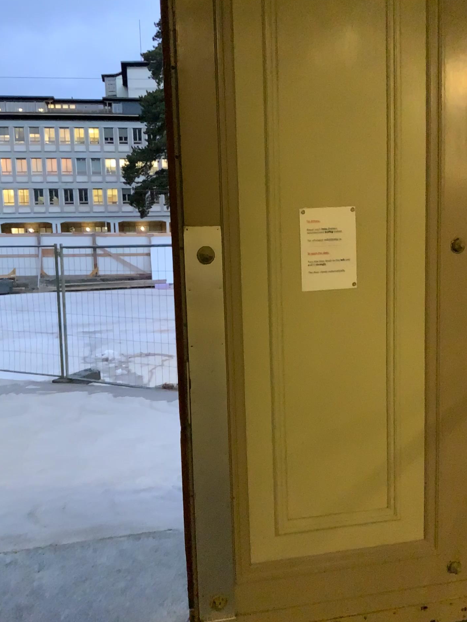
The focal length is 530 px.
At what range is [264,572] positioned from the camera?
1964 mm

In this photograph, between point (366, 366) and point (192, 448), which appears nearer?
point (192, 448)

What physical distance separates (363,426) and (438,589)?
2.48ft

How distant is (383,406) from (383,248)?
60 centimetres

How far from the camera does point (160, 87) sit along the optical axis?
1.84 meters

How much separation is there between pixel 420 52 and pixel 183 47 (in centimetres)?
85

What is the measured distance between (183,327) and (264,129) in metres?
0.74

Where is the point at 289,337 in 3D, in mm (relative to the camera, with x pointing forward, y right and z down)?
(1893, 202, 94)

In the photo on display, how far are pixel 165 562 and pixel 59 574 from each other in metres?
0.49

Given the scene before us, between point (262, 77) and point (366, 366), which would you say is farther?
point (366, 366)

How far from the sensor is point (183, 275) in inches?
72.4

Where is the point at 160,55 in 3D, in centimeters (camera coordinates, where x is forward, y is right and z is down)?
(181, -25, -88)

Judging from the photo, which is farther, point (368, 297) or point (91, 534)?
point (91, 534)

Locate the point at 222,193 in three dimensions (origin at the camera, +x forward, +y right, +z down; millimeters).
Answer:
(1794, -37, -402)

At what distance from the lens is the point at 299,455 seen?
6.41 feet

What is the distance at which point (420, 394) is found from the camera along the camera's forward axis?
200 cm

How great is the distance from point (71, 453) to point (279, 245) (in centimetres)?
303

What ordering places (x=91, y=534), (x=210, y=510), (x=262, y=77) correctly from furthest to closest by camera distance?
(x=91, y=534) → (x=210, y=510) → (x=262, y=77)

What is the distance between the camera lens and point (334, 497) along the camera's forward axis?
1995 millimetres

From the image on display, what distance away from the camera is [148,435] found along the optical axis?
4.48 metres

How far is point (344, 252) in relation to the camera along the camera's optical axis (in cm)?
190

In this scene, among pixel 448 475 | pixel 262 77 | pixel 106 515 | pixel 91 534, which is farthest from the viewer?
pixel 106 515

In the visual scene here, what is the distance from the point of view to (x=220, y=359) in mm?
1848
